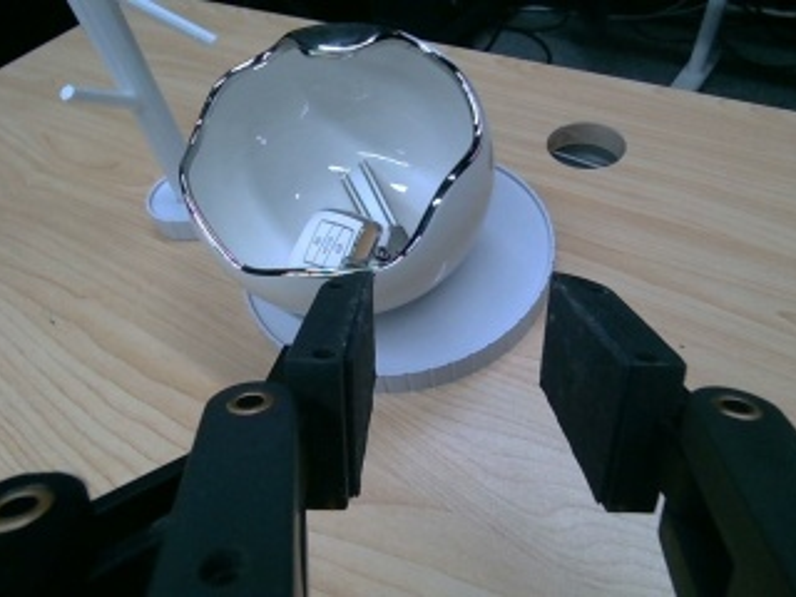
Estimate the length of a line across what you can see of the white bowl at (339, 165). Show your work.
Real span ≈ 13.2 cm
Edge pixels: (268, 49), (420, 295)
Span in pixels = √((420 − 268)² + (295 − 49)²) = 289 px
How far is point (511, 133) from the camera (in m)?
0.368
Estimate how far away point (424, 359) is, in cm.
24.6
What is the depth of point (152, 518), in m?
0.066
